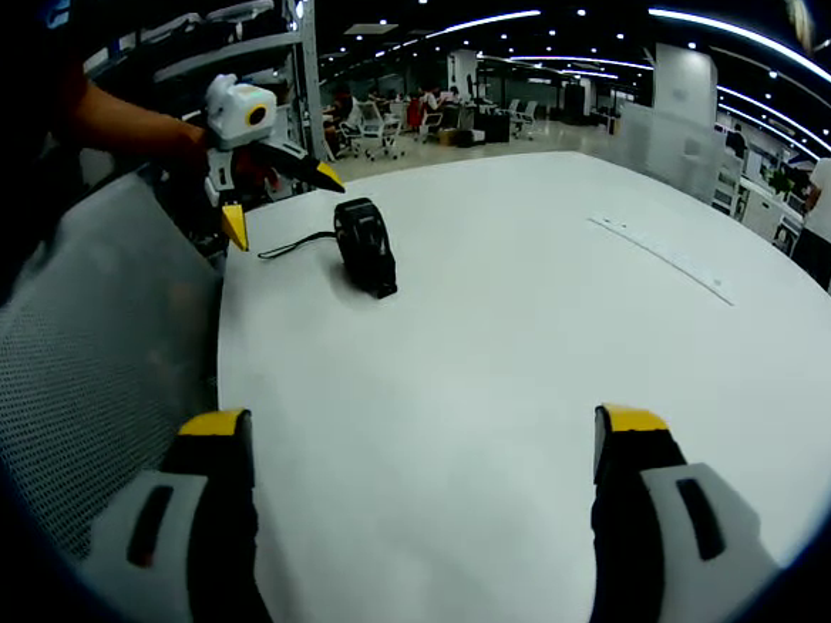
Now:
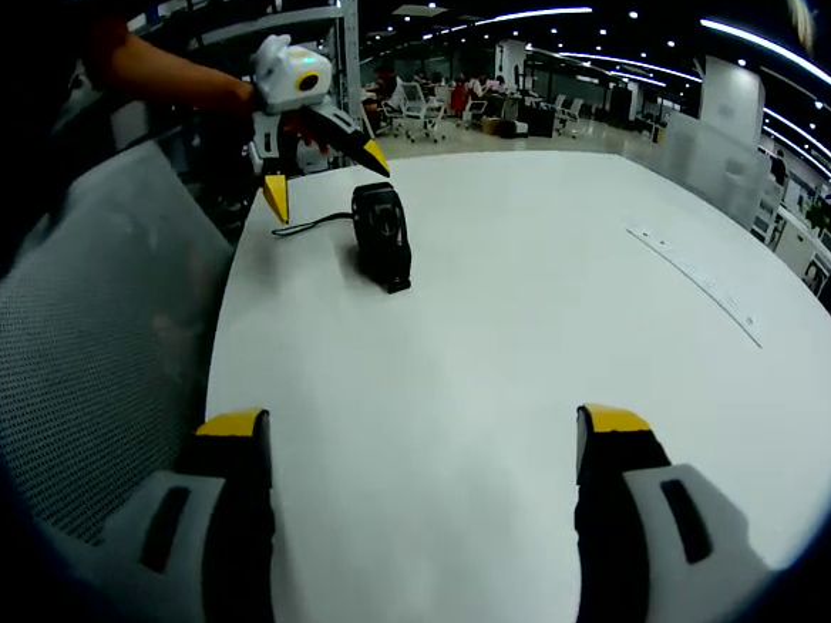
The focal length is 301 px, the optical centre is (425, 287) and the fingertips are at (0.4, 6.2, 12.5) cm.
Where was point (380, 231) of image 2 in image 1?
[366, 242]
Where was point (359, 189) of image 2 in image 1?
[341, 206]
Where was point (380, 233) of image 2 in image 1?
[366, 244]
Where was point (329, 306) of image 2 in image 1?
[323, 316]
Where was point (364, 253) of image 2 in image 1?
[349, 266]
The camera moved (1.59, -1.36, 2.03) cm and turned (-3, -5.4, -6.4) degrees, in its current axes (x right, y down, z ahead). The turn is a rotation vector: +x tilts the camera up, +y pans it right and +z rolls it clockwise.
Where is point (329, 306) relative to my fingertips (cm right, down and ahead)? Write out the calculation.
Match in image 1: (323, 316)
Lens distortion: small
Corrected for the turn = (323, 316) rotated by (3, 5.4, 6.4) degrees = (352, 290)
Disparity in x = 352 - 329 = 23 px
Pixels from centre = 352 - 425 = -73 px
Depth = (focal length · move right - pixels from centre · move ahead) / disparity = (301 · 1.59 - (-73) · 2.03) / 23 = (478.59 - (-148.19)) / 23 = 626.78 / 23 = 27.3 cm
Right of the camera ≈ -9.0 cm
Down from the camera ≈ 1.8 cm
Offset = (right, down, depth) - fingertips = (-9.0, 1.8, 27.3) - (0.4, 6.2, 12.5) = (-9.4, -4.4, 14.8) cm
Between the fingers? no
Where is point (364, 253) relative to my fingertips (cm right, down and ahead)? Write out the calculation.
Match in image 1: (349, 266)
Lens distortion: too large to triangulate
Depth ≈ 30.7 cm
Right of the camera = (x - centre x) · depth / focal length = (364 - 425) · 30.7 / 301 = -6.2 cm
Down from the camera = (y - centre y) · depth / focal length = (253 - 287) · 30.7 / 301 = -3.5 cm
Offset = (right, down, depth) - fingertips = (-6.2, -3.5, 30.7) - (0.4, 6.2, 12.5) = (-6.6, -9.7, 18.2) cm
Between the fingers? no
